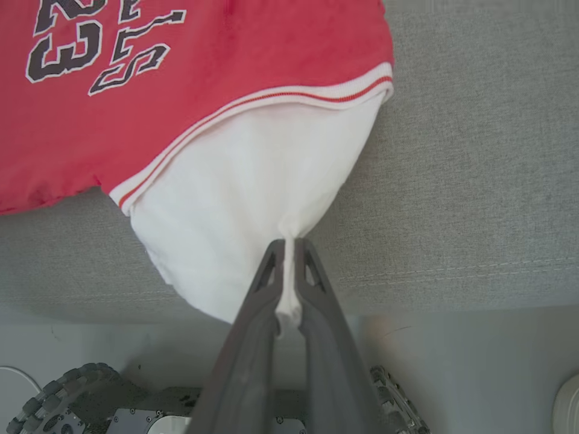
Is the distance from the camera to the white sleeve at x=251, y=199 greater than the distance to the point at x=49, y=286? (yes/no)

no

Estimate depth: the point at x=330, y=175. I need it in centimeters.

13.2cm

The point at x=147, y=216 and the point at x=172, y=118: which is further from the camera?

the point at x=172, y=118

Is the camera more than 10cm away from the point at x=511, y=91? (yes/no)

yes

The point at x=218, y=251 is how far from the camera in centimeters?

14.0cm

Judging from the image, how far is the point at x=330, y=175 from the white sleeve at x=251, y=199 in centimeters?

3.8cm

